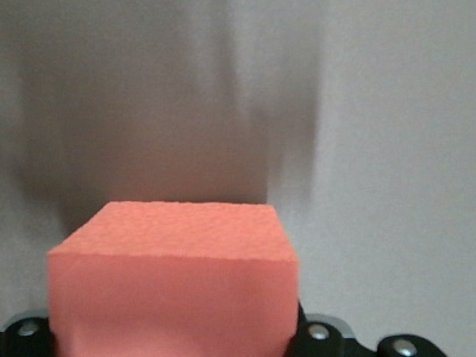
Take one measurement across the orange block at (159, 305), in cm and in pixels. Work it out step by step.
Actual size ≈ 5.7 cm
Edges: (49, 305), (296, 305)
Size in pixels = 296 - 49 = 247 px
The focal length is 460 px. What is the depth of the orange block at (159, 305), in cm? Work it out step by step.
Distance from the camera = focal length * actual size / size in pixels = 460 * 5.7 / 247 = 10.6 cm
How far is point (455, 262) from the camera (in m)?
0.184
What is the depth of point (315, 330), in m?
0.115
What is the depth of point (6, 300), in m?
0.169
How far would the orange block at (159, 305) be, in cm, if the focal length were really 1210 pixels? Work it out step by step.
Distance from the camera = focal length * actual size / size in pixels = 1210 * 5.7 / 247 = 27.9 cm
